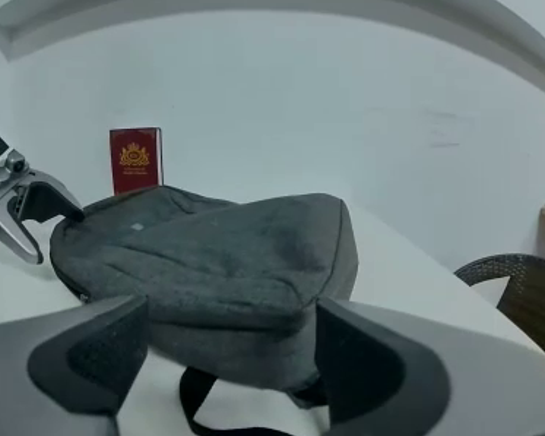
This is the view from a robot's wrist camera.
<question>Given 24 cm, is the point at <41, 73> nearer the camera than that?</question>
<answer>No.</answer>
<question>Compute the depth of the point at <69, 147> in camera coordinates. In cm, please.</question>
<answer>51.4 cm.</answer>
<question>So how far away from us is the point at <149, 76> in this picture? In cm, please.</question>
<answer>48.7 cm.</answer>
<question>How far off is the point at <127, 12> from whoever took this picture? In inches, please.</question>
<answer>15.7 in.</answer>
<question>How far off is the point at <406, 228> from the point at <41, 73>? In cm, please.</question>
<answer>140.1 cm.</answer>
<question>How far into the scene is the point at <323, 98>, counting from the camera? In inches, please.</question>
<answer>22.5 in.</answer>
